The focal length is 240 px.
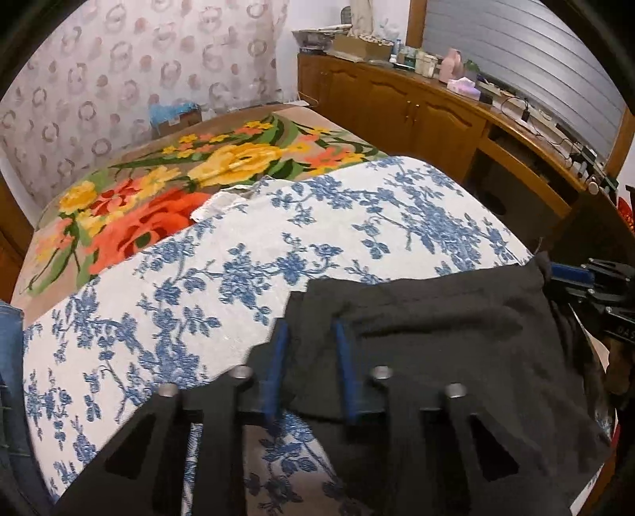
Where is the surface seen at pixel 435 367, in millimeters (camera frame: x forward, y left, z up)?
(111, -66, -53)

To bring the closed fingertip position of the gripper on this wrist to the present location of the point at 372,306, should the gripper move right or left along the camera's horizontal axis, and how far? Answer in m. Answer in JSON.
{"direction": "right", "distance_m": 0.034}

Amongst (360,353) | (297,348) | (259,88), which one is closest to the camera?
(360,353)

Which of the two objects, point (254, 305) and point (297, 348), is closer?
point (297, 348)

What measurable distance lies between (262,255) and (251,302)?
0.110 feet

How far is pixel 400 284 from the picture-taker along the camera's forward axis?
145mm

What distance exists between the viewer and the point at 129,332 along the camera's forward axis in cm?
12.0

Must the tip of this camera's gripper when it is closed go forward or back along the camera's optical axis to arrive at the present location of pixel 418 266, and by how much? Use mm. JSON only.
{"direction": "forward", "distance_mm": 28}

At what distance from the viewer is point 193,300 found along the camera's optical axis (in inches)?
5.40

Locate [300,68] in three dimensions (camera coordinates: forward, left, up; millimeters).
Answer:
(1452, 84, 1555)

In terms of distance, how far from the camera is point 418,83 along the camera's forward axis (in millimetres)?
876

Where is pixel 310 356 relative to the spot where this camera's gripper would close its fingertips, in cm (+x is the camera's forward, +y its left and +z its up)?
(-1.4, 0.0, -0.9)

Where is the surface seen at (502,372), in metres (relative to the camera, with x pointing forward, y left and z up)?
(0.105, -0.115, -0.063)

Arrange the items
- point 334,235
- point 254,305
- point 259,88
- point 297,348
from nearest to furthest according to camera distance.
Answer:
1. point 297,348
2. point 254,305
3. point 334,235
4. point 259,88

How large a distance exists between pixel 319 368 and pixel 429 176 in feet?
0.72

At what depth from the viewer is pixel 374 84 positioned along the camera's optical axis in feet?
3.54

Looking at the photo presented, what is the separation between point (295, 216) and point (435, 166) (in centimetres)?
121.0

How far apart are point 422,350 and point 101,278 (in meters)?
0.23

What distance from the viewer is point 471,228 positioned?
186 mm

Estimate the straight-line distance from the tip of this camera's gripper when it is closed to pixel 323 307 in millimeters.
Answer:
15

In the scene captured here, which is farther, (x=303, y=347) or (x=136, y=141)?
(x=136, y=141)

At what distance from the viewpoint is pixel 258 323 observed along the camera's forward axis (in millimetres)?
132

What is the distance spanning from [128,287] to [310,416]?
145 mm

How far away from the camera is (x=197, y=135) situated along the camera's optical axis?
2.788 feet

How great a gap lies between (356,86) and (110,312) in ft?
5.29

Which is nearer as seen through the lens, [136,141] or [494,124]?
[494,124]

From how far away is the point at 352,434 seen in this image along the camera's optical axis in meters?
0.10
